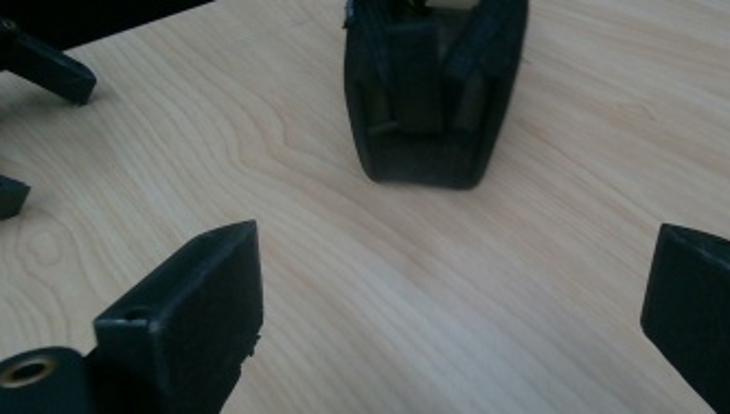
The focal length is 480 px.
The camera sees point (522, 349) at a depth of 6.6 inches.
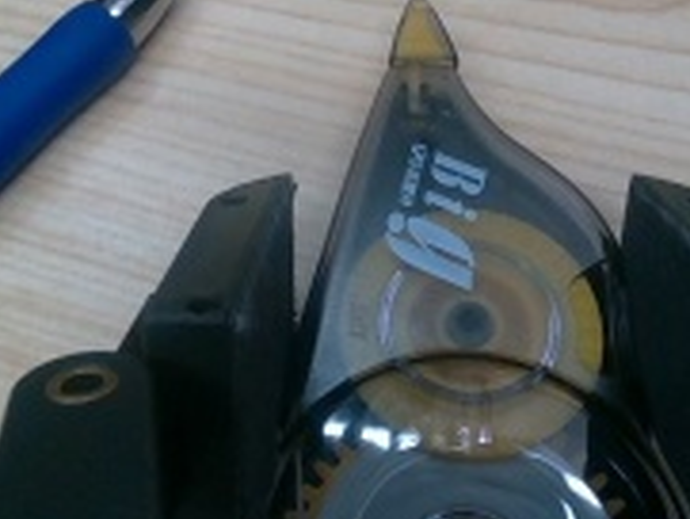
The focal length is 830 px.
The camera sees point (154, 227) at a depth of 4.7 inches.
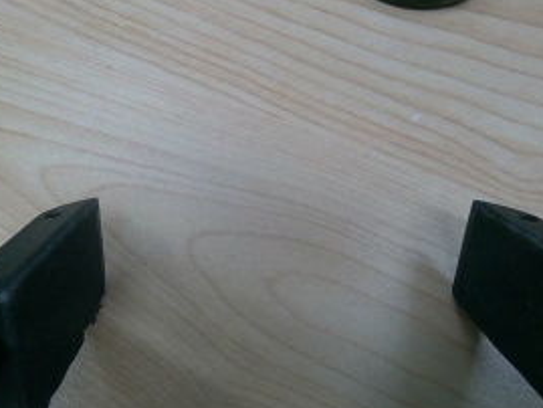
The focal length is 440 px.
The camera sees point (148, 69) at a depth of 5.2 inches.
